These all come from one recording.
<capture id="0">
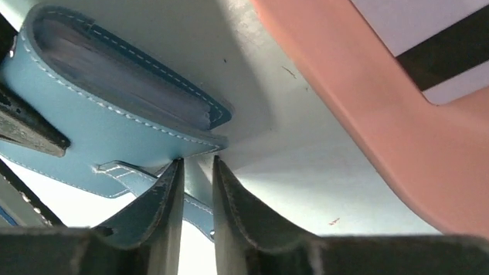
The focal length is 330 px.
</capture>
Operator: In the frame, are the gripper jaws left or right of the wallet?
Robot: right
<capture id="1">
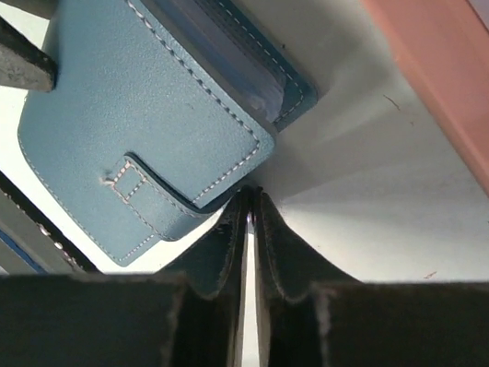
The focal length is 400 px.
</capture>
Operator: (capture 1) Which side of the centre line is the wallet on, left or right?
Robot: left
